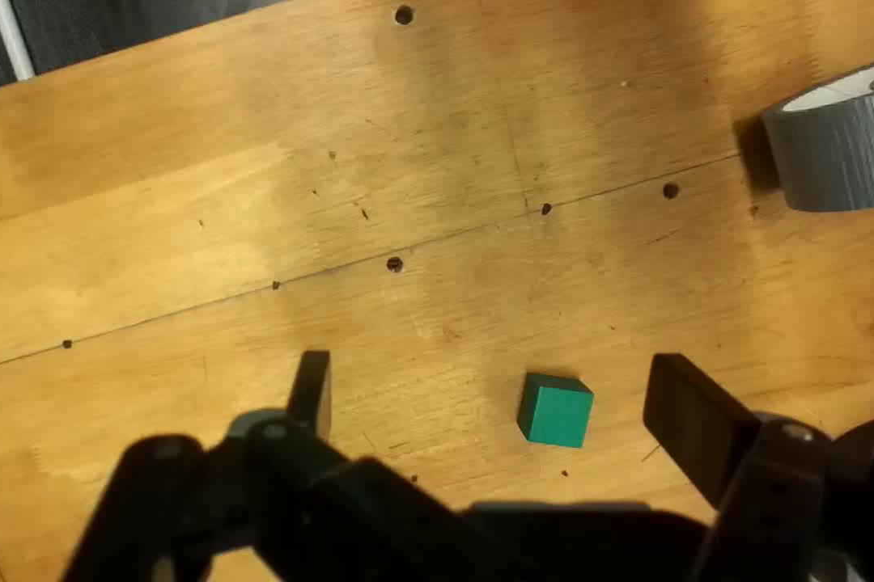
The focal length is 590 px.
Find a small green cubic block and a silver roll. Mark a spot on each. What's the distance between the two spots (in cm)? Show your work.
Small green cubic block: at (556, 406), depth ≈ 33.2 cm
Silver roll: at (833, 124), depth ≈ 26.3 cm
Gap in the image plane ≈ 17.2 cm
Depth gap = 33.2 - 26.3 = 6.9 cm
Total distance = √(gap in the image plane² + depth gap²) = √(17.2² + 6.9²) = 18.5 cm
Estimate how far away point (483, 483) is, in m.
0.37
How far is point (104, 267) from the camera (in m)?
0.34
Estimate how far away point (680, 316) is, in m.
0.35
